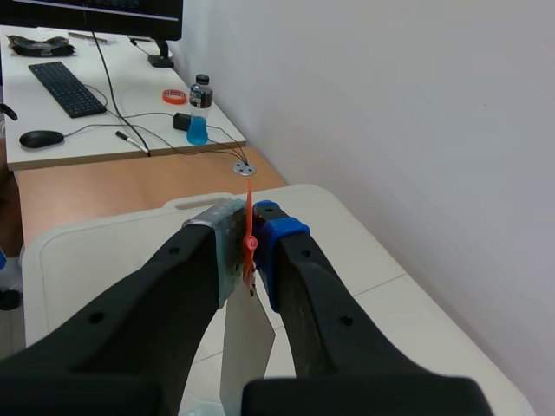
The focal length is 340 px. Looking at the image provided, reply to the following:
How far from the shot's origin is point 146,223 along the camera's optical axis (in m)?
0.545

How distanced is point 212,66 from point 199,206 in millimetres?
963

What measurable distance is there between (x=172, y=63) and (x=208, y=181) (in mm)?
868

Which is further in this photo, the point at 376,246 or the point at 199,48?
the point at 199,48

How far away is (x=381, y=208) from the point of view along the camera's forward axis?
795 mm

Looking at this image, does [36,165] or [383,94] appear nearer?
[383,94]

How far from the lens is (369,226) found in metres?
0.838

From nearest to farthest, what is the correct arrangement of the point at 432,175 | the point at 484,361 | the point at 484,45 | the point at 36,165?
the point at 484,361 → the point at 484,45 → the point at 432,175 → the point at 36,165

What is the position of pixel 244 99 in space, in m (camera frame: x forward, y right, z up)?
(1.220, -0.137, 0.384)

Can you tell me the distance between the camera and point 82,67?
4.457 feet

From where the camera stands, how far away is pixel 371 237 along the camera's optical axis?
646 mm

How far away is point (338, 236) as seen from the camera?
0.630 meters

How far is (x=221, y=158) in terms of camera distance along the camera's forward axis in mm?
1115

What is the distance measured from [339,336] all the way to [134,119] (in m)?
1.255

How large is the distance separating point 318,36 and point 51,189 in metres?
0.776

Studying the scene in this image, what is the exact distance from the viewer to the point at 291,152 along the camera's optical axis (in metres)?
1.044

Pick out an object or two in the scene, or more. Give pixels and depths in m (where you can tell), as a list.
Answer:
- tape roll (175, 96): 1.330 m
- plate (244, 354)
- mouse (40, 138): 0.931 m
- keyboard (65, 87): 1.181 m
- bottle (200, 121): 1.110 m

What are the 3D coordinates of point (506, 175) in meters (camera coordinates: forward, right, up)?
(0.560, 0.374, 0.051)
